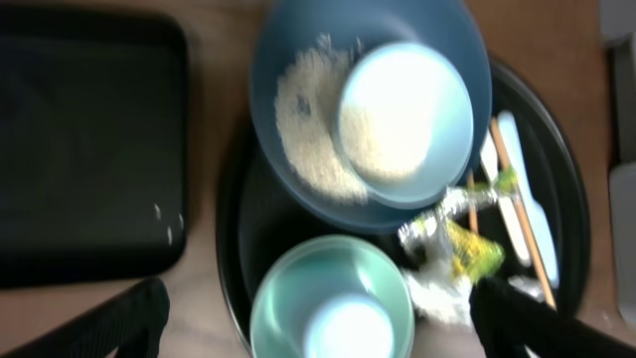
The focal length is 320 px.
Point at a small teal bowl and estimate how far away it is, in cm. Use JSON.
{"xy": [332, 292], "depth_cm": 20.4}
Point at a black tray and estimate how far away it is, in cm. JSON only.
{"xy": [263, 223], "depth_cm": 26.8}
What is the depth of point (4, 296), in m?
0.23
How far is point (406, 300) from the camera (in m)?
0.24
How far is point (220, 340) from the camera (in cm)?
25.7
